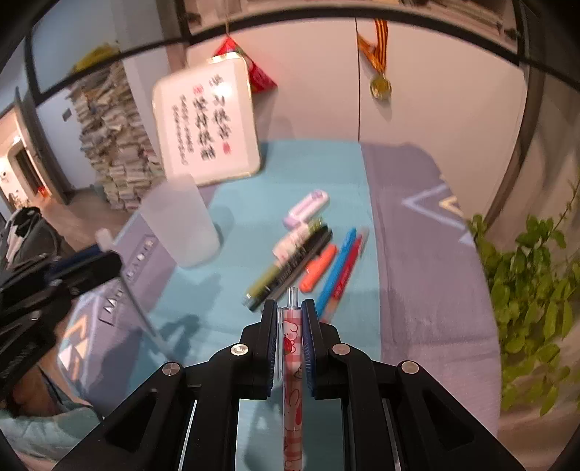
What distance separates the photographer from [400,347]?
0.567 ft

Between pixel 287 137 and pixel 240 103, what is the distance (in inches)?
13.79

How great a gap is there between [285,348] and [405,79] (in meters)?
0.656

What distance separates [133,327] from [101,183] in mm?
1652

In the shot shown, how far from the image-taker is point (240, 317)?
0.216 m

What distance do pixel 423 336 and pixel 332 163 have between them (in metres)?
0.324

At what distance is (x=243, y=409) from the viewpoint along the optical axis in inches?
5.92

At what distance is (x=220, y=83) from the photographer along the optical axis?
12.88 inches

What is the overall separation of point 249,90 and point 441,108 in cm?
51.2

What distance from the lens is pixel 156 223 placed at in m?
0.209

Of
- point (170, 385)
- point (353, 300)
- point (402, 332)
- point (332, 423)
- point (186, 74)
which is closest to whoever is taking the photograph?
point (170, 385)

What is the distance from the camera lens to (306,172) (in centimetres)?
38.3

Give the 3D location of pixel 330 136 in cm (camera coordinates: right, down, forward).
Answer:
(12.2, -30.4, 63.7)

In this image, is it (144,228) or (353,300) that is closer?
(353,300)

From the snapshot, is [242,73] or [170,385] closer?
[170,385]

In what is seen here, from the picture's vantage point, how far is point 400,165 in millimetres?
380

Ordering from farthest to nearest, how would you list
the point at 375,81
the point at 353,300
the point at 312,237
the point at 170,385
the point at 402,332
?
1. the point at 375,81
2. the point at 312,237
3. the point at 353,300
4. the point at 402,332
5. the point at 170,385

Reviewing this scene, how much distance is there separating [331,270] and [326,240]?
0.043 meters

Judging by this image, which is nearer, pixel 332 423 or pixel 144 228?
pixel 332 423

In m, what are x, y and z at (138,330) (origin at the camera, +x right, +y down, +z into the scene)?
(-0.182, 0.111, 0.207)

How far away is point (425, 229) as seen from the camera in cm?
26.6

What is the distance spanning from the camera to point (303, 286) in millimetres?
227

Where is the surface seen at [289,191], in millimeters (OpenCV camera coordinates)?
(-1, -69, 349)
